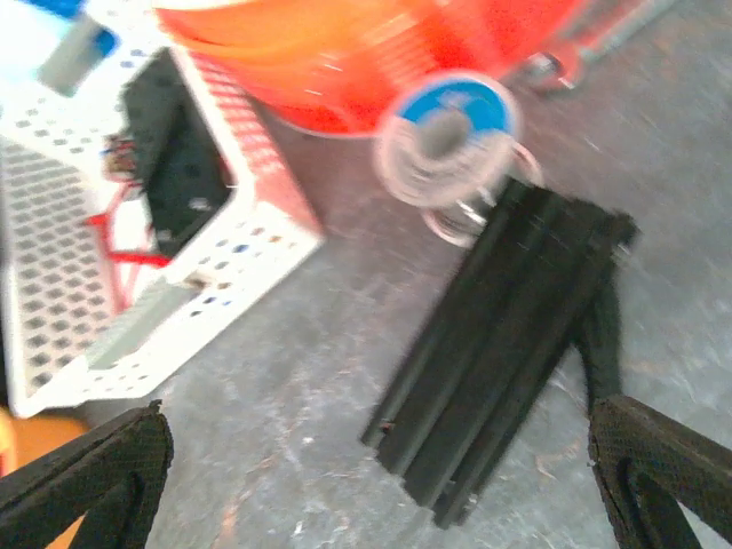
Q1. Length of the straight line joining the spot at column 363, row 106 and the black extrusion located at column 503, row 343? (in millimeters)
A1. Close to 151 mm.

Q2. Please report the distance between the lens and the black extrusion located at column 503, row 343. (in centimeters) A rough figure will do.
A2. Depth: 19 cm.

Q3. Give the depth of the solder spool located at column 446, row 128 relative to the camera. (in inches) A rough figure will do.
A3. 8 in, roughly.

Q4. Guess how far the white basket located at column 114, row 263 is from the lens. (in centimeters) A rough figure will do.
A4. Estimated at 39 cm.

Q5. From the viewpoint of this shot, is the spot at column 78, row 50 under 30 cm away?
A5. no

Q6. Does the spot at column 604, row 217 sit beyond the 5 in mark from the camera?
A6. yes

